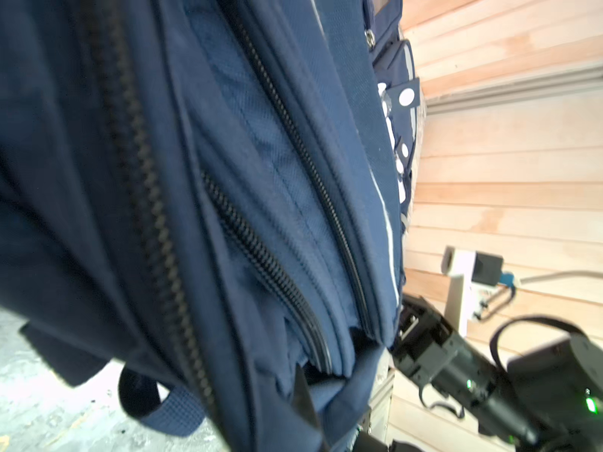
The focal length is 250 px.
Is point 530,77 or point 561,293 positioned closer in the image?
point 561,293

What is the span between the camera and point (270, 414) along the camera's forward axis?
0.216 feet

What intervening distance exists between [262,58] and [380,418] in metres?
0.83

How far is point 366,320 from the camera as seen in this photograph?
0.375ft

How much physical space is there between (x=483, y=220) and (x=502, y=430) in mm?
563

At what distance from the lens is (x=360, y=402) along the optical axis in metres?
0.12

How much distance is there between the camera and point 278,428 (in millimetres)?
64

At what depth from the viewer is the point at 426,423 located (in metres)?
0.71

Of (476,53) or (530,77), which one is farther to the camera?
(530,77)

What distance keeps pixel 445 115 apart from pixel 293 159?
86.9 centimetres

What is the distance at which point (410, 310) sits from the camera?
0.956 ft

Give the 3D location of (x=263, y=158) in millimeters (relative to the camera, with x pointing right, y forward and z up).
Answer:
(-12, 78, 19)

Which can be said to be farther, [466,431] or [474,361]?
[466,431]

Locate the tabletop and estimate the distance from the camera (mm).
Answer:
(40, 411), 118 mm

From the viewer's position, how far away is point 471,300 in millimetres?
281

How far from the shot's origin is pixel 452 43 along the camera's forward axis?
59.3 cm

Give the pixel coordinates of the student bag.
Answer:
(158, 156)

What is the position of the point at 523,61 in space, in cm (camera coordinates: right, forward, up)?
(49.3, 62.7, 34.5)
